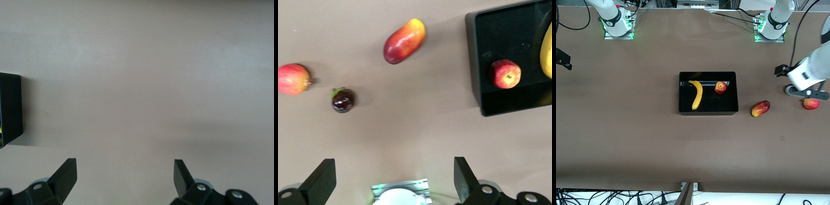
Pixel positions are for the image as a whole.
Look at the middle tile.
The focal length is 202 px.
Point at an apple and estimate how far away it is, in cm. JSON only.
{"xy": [504, 73], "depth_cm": 47.3}
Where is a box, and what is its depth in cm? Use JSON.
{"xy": [475, 58], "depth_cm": 44.7}
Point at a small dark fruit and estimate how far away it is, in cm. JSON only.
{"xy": [343, 101], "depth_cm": 51.4}
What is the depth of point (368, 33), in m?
0.494
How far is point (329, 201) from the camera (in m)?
0.740
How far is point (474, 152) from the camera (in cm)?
65.0
